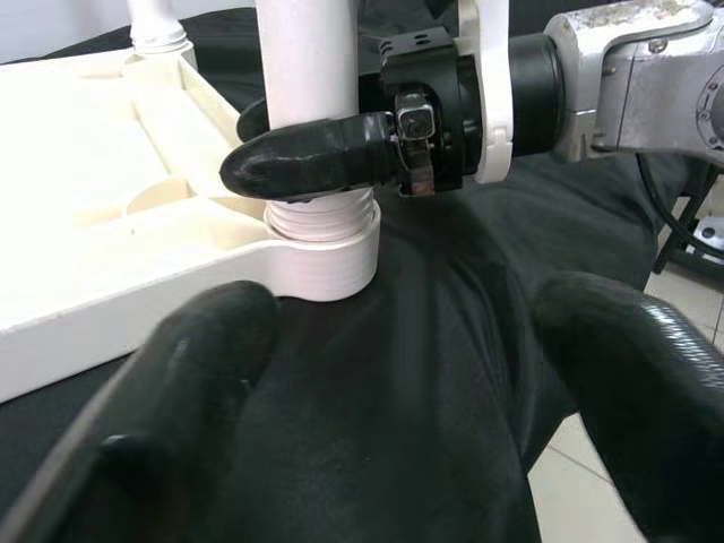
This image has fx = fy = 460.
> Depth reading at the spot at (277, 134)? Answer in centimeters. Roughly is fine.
Its depth is about 18 cm.
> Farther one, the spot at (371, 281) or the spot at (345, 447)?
That's the spot at (371, 281).
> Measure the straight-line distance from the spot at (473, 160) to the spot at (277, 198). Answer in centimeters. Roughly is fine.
That's roughly 8 cm.
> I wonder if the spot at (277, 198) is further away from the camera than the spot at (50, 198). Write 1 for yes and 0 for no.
0
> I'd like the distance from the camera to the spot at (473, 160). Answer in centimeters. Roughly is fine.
About 18 cm from the camera.
